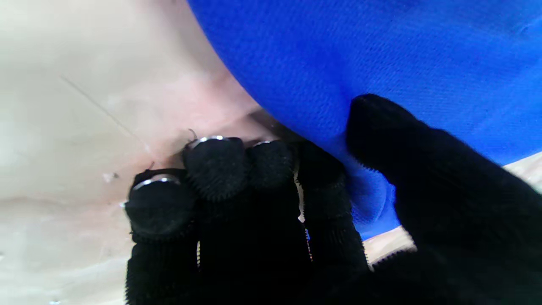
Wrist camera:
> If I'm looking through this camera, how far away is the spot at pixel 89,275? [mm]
123
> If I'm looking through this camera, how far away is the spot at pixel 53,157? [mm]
75
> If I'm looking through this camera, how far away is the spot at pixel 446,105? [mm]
133
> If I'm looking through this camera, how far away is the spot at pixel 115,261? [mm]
123
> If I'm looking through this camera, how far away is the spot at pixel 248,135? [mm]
97
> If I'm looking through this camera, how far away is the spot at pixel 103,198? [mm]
93
